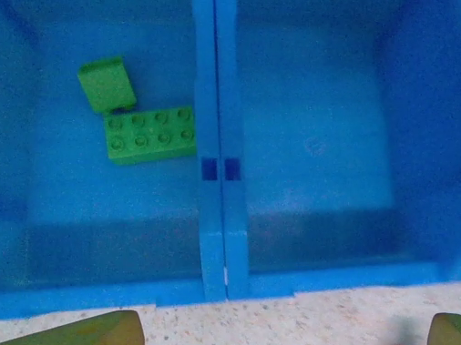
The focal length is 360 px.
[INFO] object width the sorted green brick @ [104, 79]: 3.2 cm
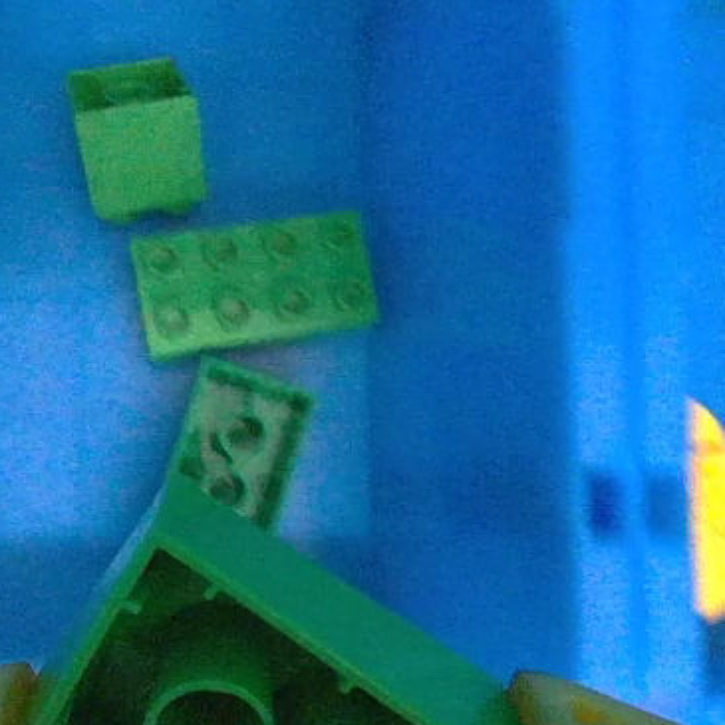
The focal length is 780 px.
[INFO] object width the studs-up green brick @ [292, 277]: 3.1 cm
